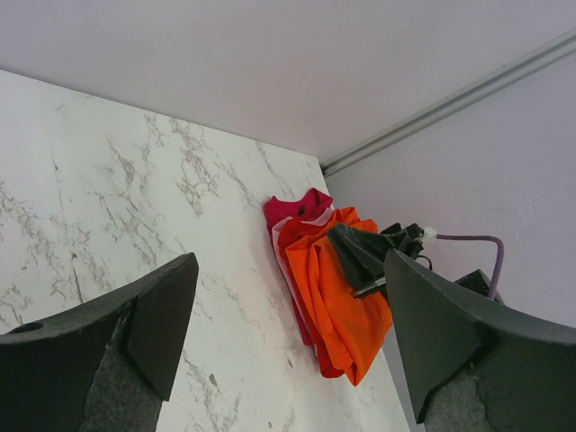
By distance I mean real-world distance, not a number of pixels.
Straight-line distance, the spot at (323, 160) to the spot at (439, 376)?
approximately 71.0 centimeters
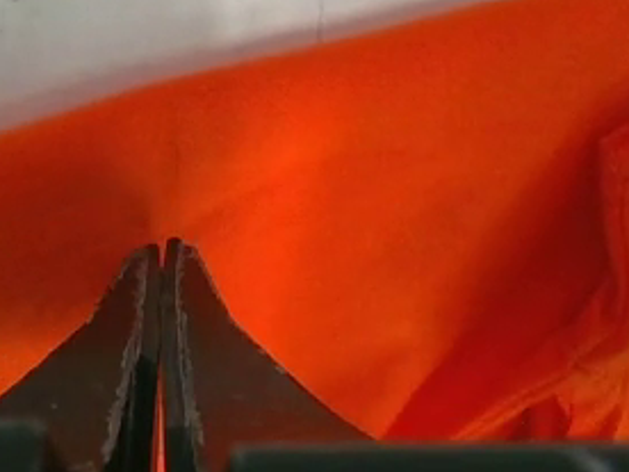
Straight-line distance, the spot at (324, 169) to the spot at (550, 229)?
approximately 7.3 centimeters
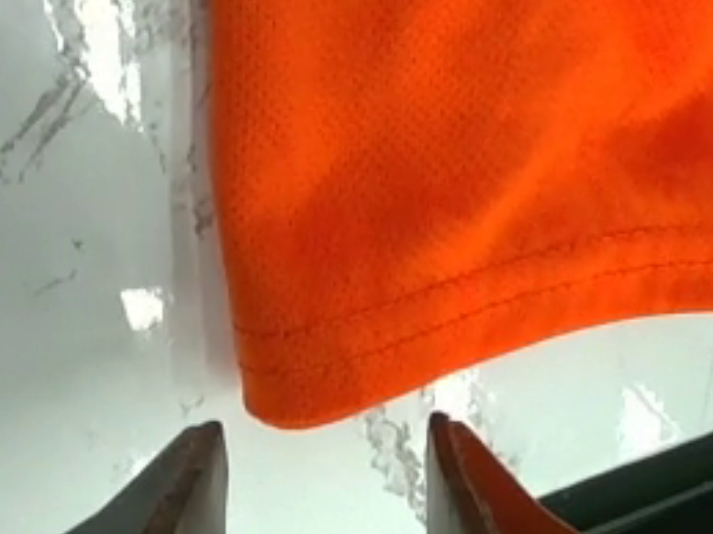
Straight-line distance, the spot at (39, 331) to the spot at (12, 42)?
approximately 4.1 centimeters
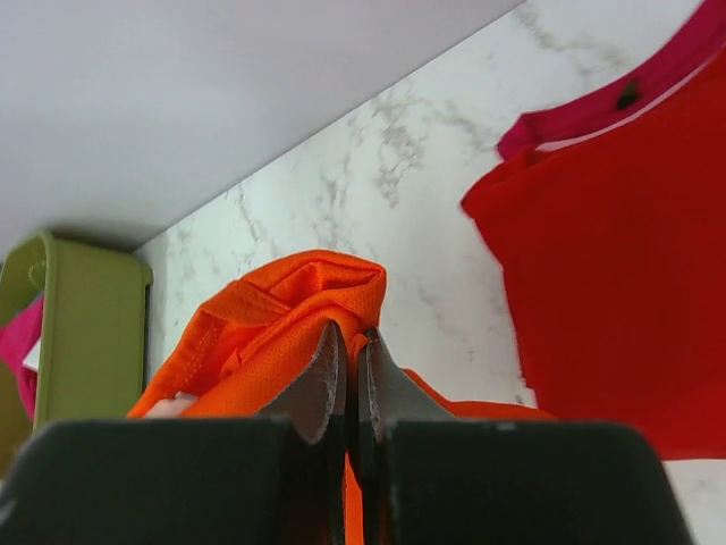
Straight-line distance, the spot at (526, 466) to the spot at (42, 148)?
approximately 63.5 centimeters
